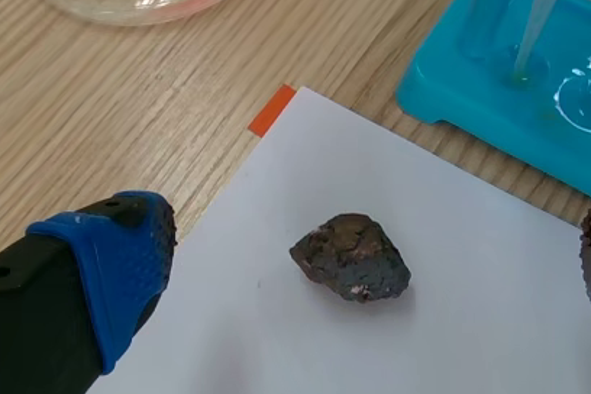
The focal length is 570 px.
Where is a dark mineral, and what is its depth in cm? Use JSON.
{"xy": [346, 254], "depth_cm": 12.9}
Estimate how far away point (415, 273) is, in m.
0.148
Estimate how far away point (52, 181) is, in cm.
16.0
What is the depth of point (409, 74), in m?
0.162
